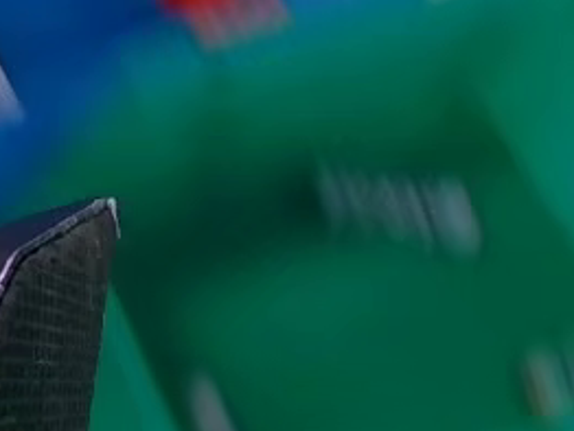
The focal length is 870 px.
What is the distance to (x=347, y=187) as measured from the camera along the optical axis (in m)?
0.251

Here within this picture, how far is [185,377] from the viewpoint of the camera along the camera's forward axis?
8.48 inches

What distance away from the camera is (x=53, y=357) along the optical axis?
0.267ft

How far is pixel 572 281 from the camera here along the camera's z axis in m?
0.252

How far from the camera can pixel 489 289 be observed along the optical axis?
0.815ft

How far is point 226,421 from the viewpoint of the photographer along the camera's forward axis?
0.214 metres

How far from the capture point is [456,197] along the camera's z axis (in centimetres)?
26.0

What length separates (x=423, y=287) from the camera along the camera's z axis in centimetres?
24.6

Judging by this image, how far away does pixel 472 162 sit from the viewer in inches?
10.44
